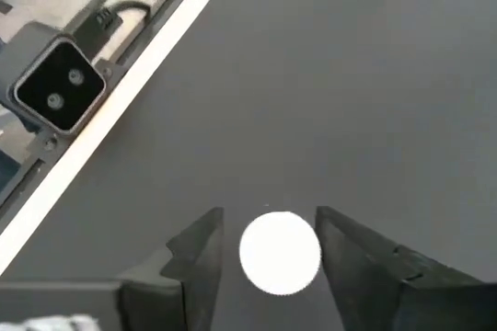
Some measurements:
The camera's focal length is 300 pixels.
Question: How much should the end effector move right or left, up or down, and forward or back to get to the white cap at (280, 253)? Answer in a sentence.
Answer: Reaching the white cap at (280, 253) means the fingers travel 0.3 cm to the right, 0.6 cm down and 1.2 cm back.

